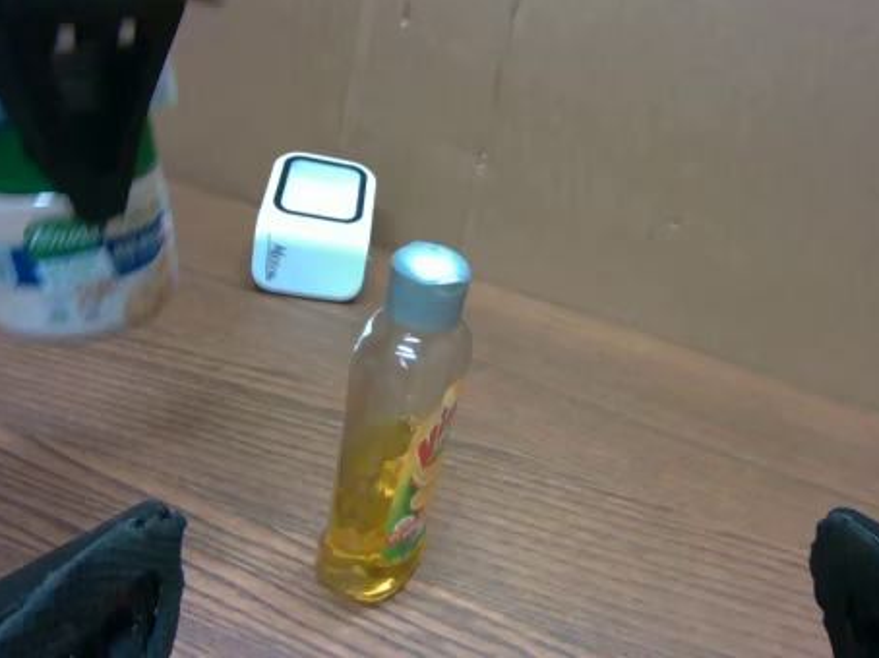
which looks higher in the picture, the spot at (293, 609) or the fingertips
The fingertips.
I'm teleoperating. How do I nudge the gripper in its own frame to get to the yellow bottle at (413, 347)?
Left: 0.039 metres, then down: 0.043 metres, then forward: 0.140 metres.
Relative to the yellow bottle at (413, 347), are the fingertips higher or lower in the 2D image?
Lower.
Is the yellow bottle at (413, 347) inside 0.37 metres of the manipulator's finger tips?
Yes.
